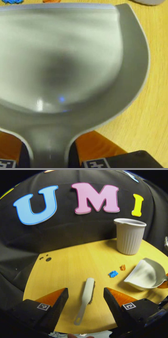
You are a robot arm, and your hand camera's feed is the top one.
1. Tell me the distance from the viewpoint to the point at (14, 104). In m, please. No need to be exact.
0.15 m
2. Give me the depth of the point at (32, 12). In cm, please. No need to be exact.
15 cm
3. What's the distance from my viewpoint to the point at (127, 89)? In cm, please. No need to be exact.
15 cm
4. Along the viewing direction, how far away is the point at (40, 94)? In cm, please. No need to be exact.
16 cm
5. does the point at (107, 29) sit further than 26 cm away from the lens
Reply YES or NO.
NO
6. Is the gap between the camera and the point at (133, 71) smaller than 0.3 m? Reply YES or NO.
YES
